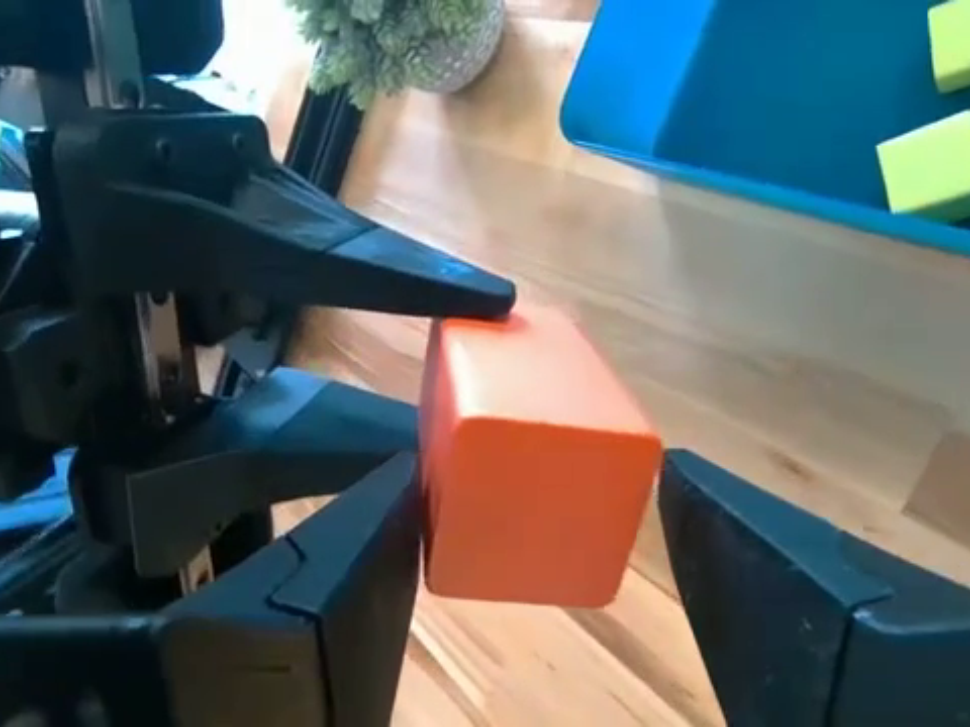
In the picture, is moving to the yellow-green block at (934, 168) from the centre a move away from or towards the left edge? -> Away from
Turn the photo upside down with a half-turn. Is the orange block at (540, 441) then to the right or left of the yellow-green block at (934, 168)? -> Right
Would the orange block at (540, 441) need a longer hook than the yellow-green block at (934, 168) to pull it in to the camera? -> No
